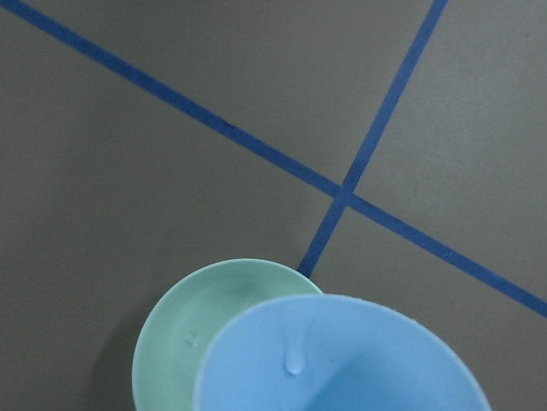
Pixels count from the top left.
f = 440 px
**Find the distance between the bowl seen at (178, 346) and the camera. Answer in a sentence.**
The distance between the lens and the bowl seen at (178, 346) is 276 mm.

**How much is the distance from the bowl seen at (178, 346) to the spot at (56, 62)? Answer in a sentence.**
The actual distance between the bowl seen at (178, 346) and the spot at (56, 62) is close to 203 mm.

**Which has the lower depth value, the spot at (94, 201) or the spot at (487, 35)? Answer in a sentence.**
Of the spot at (487, 35) and the spot at (94, 201), the one nearer the lens is the spot at (94, 201).

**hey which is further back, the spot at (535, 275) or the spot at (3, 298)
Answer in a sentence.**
Of the spot at (535, 275) and the spot at (3, 298), the one sitting further away is the spot at (535, 275).

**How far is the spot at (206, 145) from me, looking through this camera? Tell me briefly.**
The spot at (206, 145) is at a depth of 302 mm.

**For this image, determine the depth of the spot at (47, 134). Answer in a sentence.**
The range from the camera to the spot at (47, 134) is 289 mm.

